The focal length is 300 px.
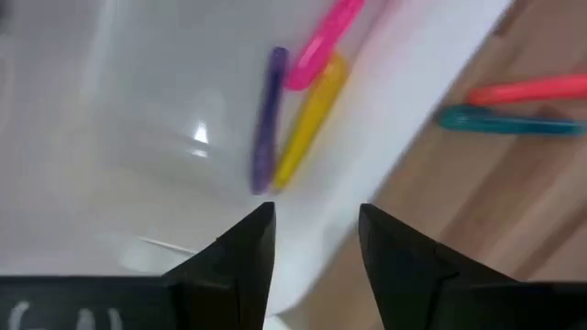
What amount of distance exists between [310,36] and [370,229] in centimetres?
11.5

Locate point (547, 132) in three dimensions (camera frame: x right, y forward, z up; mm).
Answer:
(153, 178, 21)

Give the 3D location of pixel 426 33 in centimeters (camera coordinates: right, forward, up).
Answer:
(7.1, 16.0, 7.3)

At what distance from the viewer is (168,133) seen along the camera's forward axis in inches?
7.30

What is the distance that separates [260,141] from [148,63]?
0.08 metres

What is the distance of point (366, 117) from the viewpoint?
17.9 cm

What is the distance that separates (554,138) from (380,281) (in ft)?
0.57

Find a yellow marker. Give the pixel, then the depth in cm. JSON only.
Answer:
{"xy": [312, 119], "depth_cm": 18.0}

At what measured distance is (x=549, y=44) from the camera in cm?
16.2

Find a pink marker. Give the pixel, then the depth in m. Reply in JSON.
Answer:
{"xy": [322, 41], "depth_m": 0.162}

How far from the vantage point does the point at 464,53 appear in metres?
0.17

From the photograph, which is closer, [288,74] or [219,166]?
[288,74]

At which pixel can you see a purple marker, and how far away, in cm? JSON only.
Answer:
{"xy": [267, 119], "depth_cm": 18.1}

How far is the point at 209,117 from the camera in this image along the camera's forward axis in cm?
18.1

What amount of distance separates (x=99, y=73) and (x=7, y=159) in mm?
93

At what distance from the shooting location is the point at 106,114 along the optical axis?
18.2cm

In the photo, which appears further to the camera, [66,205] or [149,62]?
[66,205]

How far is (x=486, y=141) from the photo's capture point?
184mm

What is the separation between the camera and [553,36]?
16.0 cm

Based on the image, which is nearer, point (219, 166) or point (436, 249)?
point (436, 249)
